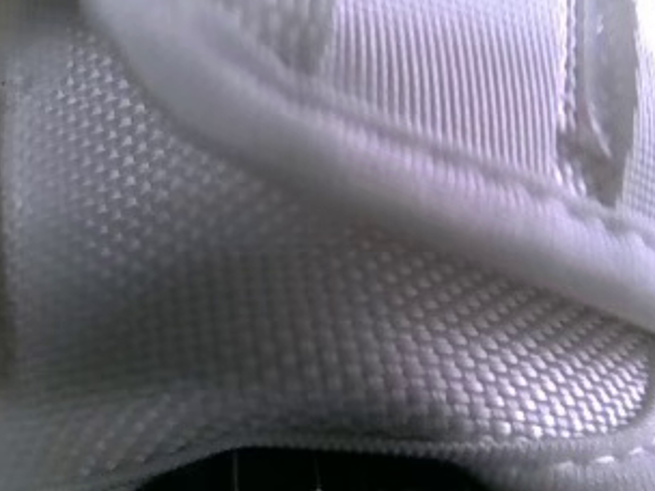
[request] What's the depth to pixel (x=524, y=416)?
[reply] 2.5 inches or so.
[request] From the camera, how far is pixel (x=130, y=371)?
[reply] The depth is 2.5 inches.
[request] Would you say pixel (x=520, y=166) lies more than 2 inches from where the camera is? True or false?
[reply] true
